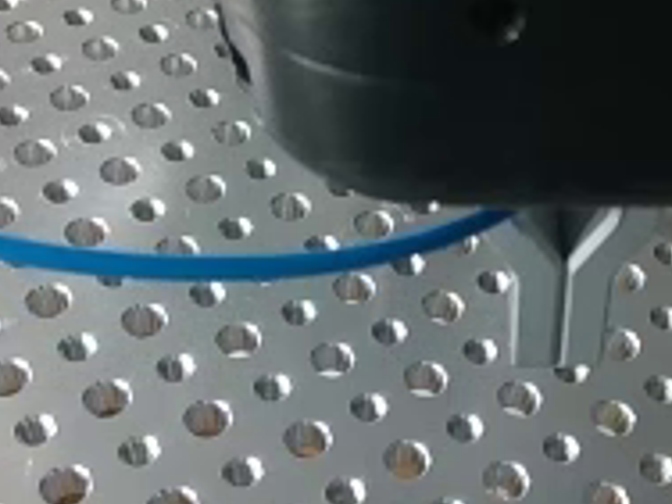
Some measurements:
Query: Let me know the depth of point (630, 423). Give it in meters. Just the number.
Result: 0.215
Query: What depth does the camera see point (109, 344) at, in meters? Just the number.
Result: 0.225
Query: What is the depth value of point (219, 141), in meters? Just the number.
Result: 0.265
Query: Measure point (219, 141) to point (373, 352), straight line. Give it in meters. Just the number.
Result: 0.071
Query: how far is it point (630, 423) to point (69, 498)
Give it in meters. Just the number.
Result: 0.109
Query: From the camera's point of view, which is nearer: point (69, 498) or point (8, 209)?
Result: point (69, 498)
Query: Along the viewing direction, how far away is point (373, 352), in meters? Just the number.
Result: 0.224
